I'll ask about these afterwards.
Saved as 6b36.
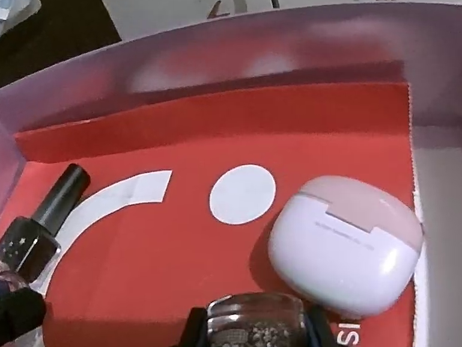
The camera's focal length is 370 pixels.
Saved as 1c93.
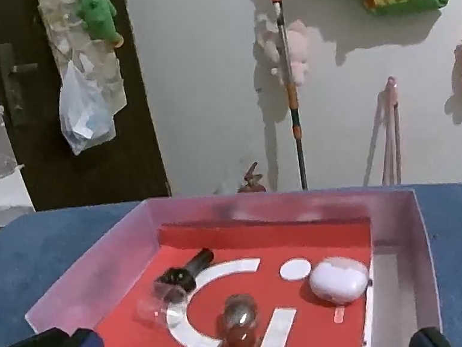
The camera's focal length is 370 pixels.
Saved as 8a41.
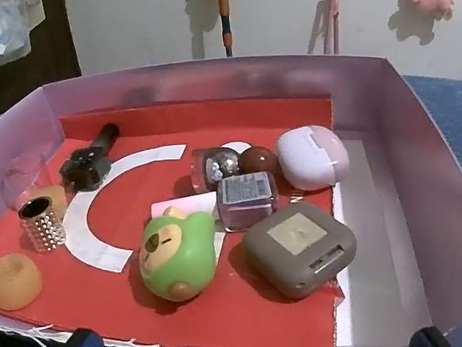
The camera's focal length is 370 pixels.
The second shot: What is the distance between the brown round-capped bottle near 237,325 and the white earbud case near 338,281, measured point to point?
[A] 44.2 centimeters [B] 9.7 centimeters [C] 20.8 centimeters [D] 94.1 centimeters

[B] 9.7 centimeters

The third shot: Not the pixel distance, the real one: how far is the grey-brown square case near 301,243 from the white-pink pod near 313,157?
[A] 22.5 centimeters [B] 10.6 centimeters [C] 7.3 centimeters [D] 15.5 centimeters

[C] 7.3 centimeters

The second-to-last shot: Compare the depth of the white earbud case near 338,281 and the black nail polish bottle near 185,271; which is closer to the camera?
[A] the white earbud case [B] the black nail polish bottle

[A] the white earbud case

